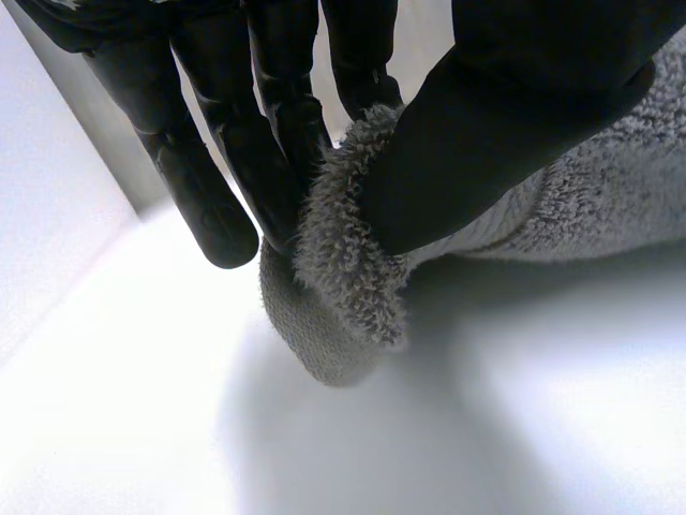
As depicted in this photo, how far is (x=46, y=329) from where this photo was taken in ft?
1.221

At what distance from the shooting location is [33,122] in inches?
18.15

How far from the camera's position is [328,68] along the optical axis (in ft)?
1.809

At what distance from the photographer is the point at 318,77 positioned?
55.5cm

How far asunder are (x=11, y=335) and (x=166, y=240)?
166 mm

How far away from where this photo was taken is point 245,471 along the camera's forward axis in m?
0.161

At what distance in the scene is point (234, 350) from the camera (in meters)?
0.233

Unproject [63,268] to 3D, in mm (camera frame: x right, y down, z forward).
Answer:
(-285, 8, 424)

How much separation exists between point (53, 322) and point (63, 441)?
0.683ft

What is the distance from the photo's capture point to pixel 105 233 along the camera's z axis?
51.2 centimetres

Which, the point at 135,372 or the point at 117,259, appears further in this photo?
the point at 117,259

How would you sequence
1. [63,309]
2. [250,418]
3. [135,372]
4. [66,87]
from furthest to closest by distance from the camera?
[66,87] > [63,309] > [135,372] > [250,418]

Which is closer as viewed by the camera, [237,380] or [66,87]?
[237,380]

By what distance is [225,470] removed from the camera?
0.540 ft

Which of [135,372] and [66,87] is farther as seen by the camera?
[66,87]

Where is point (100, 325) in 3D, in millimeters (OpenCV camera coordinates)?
(-194, 51, 332)

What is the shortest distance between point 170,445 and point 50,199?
0.378m

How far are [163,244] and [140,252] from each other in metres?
0.029

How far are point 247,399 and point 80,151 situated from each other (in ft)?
1.572

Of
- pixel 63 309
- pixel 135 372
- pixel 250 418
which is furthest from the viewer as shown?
pixel 63 309

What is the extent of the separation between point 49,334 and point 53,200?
0.162 meters

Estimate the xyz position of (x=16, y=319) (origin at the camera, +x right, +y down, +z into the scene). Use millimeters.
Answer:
(-276, 49, 352)

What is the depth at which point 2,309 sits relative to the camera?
1.127 ft
